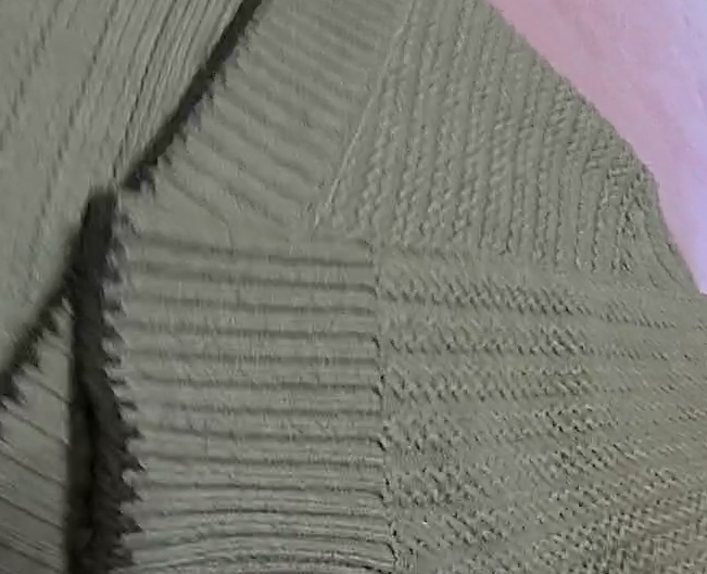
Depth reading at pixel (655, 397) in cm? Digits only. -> 22.7
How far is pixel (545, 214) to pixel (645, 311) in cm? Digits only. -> 6.3
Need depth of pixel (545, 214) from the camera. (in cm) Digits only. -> 21.3
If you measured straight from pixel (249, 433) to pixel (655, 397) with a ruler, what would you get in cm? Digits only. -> 16.5
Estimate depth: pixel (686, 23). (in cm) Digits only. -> 42.5
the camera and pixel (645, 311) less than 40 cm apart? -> Yes
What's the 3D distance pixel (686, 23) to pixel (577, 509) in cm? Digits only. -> 40.3
